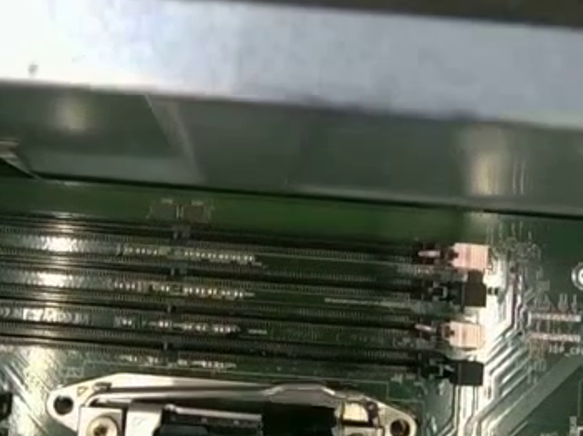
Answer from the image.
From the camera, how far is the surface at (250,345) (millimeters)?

187 millimeters

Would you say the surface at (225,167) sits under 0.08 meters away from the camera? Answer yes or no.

No

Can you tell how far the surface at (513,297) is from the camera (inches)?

7.7 inches

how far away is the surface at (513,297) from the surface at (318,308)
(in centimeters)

5.7 centimeters

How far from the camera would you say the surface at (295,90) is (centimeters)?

4.2 centimeters

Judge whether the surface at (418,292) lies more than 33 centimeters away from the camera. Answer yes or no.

No

